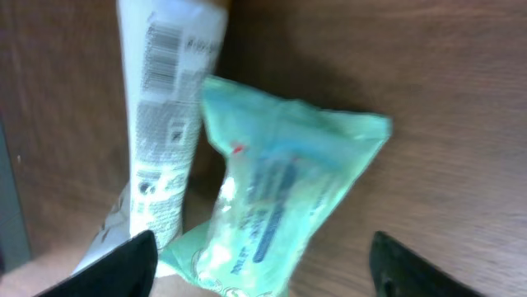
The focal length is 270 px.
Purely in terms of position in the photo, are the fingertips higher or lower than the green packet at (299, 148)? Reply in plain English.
In the photo, the fingertips appear lower than the green packet at (299, 148).
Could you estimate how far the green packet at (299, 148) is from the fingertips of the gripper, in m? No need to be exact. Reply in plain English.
The distance from the fingertips to the green packet at (299, 148) is 0.04 meters.
